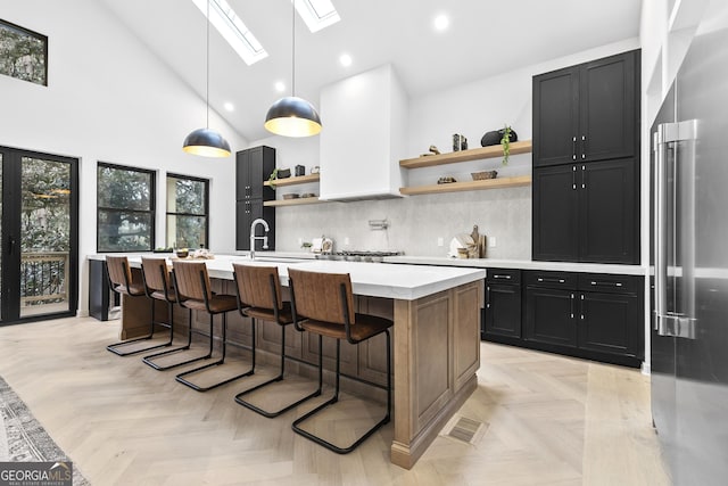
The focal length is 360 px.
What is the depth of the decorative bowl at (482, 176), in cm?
433.6
